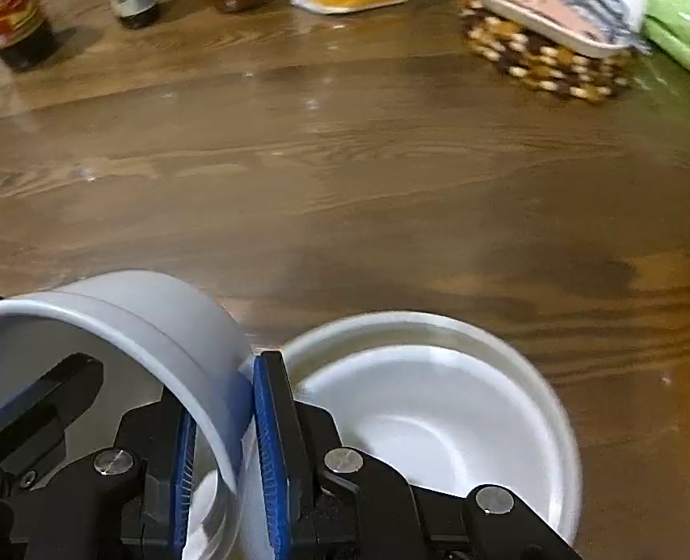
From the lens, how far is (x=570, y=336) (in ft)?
0.834

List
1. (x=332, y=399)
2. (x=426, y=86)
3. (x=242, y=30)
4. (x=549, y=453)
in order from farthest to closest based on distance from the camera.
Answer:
(x=242, y=30), (x=426, y=86), (x=332, y=399), (x=549, y=453)

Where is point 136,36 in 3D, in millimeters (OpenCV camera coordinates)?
(-185, -228, 393)

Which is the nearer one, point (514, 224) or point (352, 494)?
point (352, 494)

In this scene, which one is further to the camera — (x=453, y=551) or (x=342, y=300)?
(x=342, y=300)

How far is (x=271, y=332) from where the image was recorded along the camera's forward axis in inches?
10.10

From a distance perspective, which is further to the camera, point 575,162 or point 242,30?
point 242,30

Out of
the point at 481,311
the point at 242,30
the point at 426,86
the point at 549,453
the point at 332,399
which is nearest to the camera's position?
the point at 549,453

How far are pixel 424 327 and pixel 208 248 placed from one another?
145 millimetres

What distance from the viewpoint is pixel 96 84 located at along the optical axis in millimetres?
361

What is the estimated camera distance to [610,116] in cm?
33.3

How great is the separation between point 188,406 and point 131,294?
35 mm

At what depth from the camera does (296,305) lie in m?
0.264

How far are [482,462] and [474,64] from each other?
11.48 inches

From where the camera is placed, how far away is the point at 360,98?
0.340 meters

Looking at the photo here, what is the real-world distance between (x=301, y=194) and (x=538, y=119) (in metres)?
0.184

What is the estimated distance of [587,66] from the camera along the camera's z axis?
0.327 meters

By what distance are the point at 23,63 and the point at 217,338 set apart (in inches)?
17.00

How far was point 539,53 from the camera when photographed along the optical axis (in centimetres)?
33.3

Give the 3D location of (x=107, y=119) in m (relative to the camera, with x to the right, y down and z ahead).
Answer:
(-0.179, -0.124, 0.338)

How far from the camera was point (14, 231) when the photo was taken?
288 millimetres

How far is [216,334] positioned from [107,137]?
0.910ft

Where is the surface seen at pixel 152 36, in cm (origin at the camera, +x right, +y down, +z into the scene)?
(-16.8, -22.4, 39.1)
